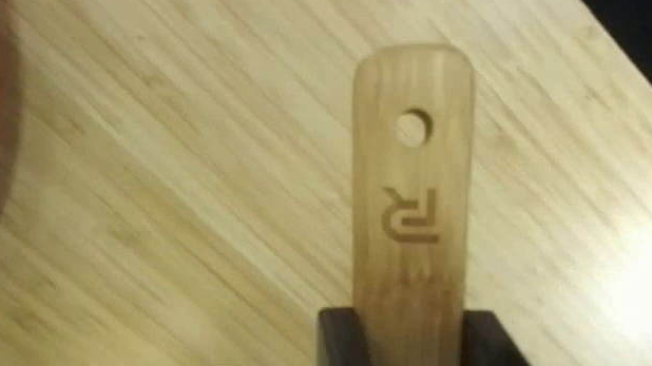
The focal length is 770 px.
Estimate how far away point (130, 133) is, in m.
0.29
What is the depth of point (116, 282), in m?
0.31
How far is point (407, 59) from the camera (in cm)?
15.2
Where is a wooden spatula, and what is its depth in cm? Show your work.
Location: (414, 81)
Edge pixels: (353, 270), (464, 270)
Size in the image = 464 − 353 = 111 px
True size ≈ 2.3 cm
Depth = focal length × true size / size in the image = 770 × 2.3 / 111 = 16.0 cm
